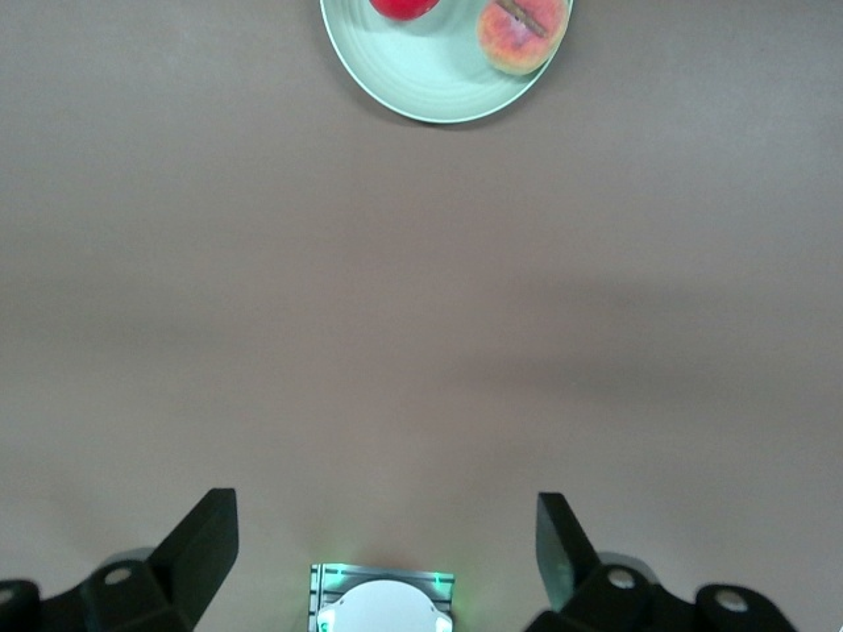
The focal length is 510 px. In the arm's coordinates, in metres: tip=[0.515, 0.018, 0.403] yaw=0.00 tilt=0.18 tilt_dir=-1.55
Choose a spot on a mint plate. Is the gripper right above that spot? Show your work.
Mint plate: at (422, 73)
Spot straight below the gripper: (409, 263)
Error right in the image ≈ 0.016 m
Error up in the image ≈ 0.186 m
Image right, in the arm's axes = (cos(yaw), sin(yaw)) = (cos(0.00), sin(0.00)) = (1.000, 0.000)
Image up, in the arm's axes = (-sin(yaw), cos(yaw)) = (0.000, 1.000)
Move = error right * image right + error up * image up = 0.016 * (1.000, 0.000) + 0.186 * (0.000, 1.000) = (0.016, 0.186) m
Target = tip + move = (0.515, 0.018) + (0.016, 0.186) = (0.531, 0.204) m
Distance to move = sqrt(0.016^2 + 0.186^2) = 0.187 m
Lined up (within 0.02 m)? 0.187 >= 0.02, so no
